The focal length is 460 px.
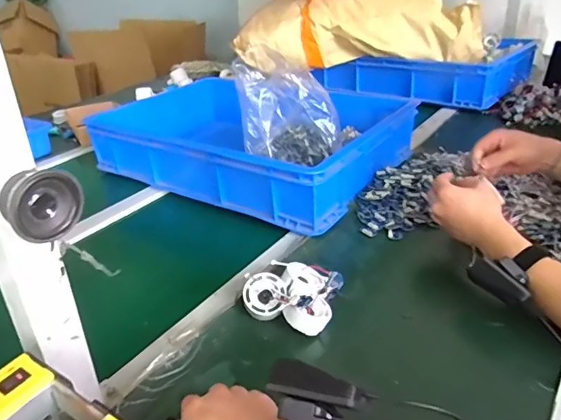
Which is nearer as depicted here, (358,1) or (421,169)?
(421,169)

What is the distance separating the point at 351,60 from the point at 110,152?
2.458 ft

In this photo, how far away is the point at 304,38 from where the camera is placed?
50.85 inches

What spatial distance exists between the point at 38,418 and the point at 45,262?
11.6 cm

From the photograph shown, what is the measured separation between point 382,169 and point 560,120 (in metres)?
0.571

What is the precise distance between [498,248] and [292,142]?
44.2 cm

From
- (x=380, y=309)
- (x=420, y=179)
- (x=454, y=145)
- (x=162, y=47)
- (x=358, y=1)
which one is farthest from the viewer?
(x=162, y=47)

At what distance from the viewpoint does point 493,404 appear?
477 mm

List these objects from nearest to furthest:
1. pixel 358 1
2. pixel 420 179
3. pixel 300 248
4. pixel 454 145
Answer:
pixel 300 248, pixel 420 179, pixel 454 145, pixel 358 1

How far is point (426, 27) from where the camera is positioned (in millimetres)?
1253

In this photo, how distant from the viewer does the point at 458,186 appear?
64.8 centimetres

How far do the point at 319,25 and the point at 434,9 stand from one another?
0.304 m

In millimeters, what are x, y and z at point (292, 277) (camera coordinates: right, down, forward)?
(15, 88, 604)

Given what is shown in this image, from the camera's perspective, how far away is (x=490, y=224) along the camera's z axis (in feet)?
2.011

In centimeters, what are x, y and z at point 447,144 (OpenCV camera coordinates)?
(38.0, -15.1, 107.5)

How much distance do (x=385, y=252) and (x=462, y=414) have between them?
0.281 metres

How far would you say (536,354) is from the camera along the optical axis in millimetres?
521

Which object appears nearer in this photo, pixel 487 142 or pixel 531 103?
pixel 487 142

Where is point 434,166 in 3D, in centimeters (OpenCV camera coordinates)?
(30.3, -8.7, 92.6)

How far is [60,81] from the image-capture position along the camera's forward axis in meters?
2.518

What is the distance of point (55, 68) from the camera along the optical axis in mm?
2487

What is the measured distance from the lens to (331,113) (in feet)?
2.659
